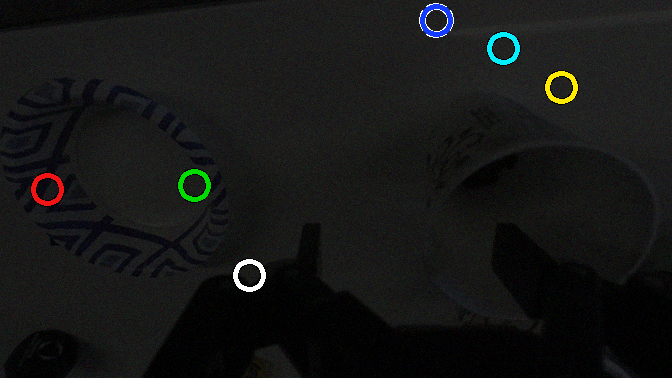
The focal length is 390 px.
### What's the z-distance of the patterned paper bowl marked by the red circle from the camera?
approximately 29.6 cm

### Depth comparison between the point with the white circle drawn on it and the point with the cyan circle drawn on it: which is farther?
the point with the white circle drawn on it

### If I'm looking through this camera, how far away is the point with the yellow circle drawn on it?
approximately 23.7 cm

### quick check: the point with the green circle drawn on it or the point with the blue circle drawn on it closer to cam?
the point with the blue circle drawn on it

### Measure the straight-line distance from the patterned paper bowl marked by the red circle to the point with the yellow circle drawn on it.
approximately 37.0 cm

